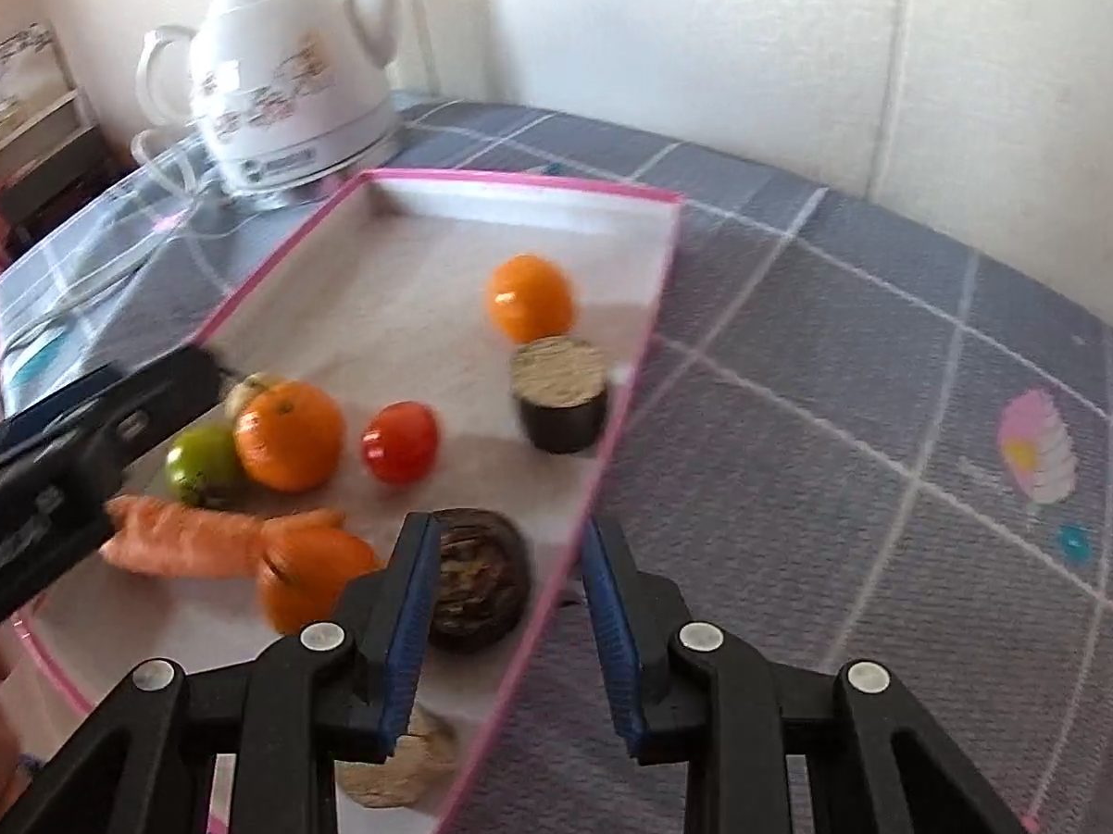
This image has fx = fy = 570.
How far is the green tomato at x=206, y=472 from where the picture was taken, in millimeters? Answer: The green tomato at x=206, y=472 has a depth from the camera of 187 millimeters.
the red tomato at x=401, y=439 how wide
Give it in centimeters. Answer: The red tomato at x=401, y=439 is roughly 2.6 centimeters across.
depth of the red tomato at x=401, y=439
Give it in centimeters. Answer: The red tomato at x=401, y=439 sits 18.9 centimeters from the camera.
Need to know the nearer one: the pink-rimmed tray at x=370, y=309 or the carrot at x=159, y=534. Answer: In the comparison between the pink-rimmed tray at x=370, y=309 and the carrot at x=159, y=534, the closer to the camera is the carrot.
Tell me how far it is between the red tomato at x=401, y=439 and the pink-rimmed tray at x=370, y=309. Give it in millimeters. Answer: The direct distance between the red tomato at x=401, y=439 and the pink-rimmed tray at x=370, y=309 works out to 108 millimeters.
